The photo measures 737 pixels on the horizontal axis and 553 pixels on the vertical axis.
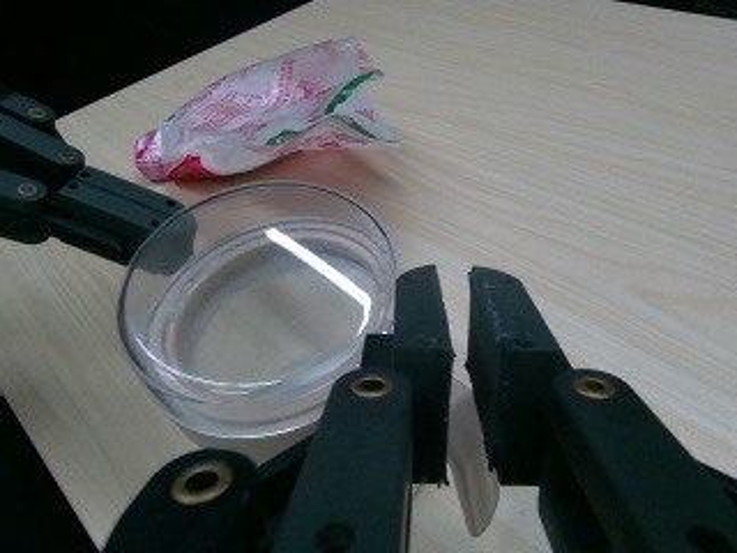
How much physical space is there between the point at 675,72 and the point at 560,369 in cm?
41.1

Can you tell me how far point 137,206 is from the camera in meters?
0.190

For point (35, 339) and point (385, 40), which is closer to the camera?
point (35, 339)

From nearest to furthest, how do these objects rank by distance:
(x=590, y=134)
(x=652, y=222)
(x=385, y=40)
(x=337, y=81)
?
(x=652, y=222) < (x=337, y=81) < (x=590, y=134) < (x=385, y=40)

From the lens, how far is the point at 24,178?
0.605 feet

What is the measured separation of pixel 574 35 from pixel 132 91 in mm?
422

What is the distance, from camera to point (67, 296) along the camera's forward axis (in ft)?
1.019

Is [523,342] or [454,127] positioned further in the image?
[454,127]

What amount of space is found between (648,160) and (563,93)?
10.2 centimetres

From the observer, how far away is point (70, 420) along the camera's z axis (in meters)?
0.250

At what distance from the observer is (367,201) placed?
0.325m

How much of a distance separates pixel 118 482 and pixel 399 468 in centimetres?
21.1

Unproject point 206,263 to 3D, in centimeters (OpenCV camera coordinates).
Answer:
(-5.0, -0.4, 16.0)

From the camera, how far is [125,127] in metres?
0.446

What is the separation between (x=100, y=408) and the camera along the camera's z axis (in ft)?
0.822

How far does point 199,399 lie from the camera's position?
0.126 meters

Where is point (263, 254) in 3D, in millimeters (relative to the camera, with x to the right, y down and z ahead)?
(-33, -7, 161)

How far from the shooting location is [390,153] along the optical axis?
1.174ft

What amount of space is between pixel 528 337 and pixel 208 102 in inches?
13.06

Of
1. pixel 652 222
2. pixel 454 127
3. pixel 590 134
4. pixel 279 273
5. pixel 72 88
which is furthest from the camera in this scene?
pixel 72 88

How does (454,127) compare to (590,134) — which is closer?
(590,134)

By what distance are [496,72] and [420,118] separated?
0.093 m

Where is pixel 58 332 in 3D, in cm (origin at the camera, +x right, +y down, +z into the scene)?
(-17.1, 3.1, 29.1)
